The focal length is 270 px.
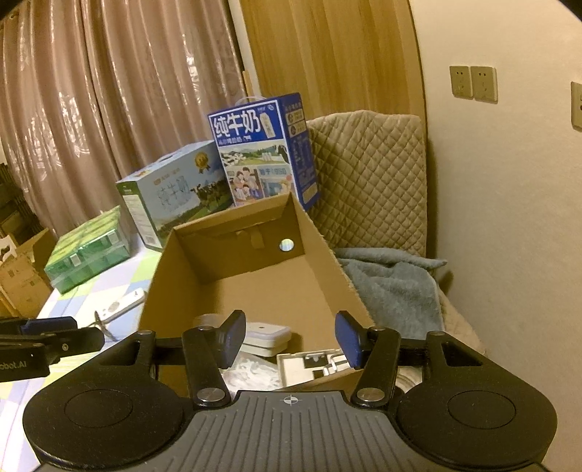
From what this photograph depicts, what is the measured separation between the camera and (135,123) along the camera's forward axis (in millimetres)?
1240

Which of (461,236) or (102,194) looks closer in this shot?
(461,236)

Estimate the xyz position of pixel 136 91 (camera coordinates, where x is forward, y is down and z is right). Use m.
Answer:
(1.176, -0.924, -0.885)

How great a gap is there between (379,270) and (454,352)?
71.5 centimetres

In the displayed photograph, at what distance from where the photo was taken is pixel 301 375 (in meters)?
0.274

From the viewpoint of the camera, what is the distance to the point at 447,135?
65.6 cm

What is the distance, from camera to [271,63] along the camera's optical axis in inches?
23.03

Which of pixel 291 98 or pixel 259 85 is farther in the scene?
pixel 259 85

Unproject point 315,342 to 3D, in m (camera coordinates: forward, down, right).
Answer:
(0.344, 0.119, 0.032)

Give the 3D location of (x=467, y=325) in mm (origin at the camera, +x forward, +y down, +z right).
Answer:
(626, 206, 494)

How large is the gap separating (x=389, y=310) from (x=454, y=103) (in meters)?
0.600

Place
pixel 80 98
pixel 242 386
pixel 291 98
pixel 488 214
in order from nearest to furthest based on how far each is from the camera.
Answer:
pixel 242 386
pixel 291 98
pixel 488 214
pixel 80 98

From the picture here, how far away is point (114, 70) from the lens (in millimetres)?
1040

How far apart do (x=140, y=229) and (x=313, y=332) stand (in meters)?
0.533

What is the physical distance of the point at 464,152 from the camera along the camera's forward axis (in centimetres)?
61.0

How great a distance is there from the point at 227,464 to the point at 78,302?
728 millimetres

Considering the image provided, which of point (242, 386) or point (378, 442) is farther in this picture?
point (242, 386)

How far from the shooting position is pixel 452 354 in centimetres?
7.4

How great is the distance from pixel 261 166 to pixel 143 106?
3.904 feet

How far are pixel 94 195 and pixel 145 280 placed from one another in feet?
4.464

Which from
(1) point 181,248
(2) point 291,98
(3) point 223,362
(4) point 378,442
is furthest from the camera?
(2) point 291,98

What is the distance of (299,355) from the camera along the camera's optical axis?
289 millimetres

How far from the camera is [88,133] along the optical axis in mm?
1206
